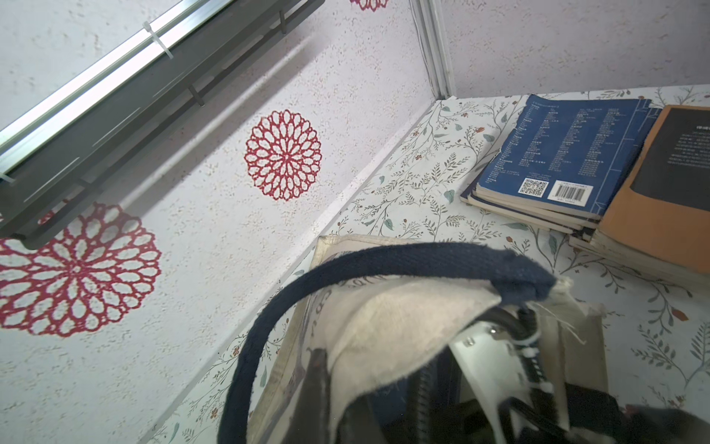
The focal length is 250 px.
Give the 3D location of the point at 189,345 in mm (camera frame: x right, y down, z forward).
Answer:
(-295, 233, 494)

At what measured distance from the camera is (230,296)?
519 mm

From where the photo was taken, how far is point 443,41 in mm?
614

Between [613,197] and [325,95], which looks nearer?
[613,197]

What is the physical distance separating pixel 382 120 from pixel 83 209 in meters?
0.559

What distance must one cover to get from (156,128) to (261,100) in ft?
0.619

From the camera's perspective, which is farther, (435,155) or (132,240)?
(435,155)

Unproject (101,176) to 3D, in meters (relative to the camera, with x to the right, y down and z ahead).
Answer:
(-0.265, -0.045, 0.279)

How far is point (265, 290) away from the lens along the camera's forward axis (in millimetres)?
560

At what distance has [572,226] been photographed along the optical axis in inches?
11.26

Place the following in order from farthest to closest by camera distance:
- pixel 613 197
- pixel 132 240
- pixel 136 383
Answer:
1. pixel 136 383
2. pixel 132 240
3. pixel 613 197

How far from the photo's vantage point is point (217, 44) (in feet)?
0.995

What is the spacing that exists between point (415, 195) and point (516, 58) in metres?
0.376

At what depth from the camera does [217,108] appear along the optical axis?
1.340 ft

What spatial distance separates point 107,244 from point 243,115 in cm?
28.4

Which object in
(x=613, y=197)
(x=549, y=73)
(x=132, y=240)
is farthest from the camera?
(x=549, y=73)

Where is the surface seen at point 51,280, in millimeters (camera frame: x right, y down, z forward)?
(-413, 83, 358)

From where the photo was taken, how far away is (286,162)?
0.507 m

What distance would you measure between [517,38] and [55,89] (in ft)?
2.566

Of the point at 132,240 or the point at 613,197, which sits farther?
the point at 132,240

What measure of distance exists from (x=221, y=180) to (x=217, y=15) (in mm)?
232

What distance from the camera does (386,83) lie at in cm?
58.4

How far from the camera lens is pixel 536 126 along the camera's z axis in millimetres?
358
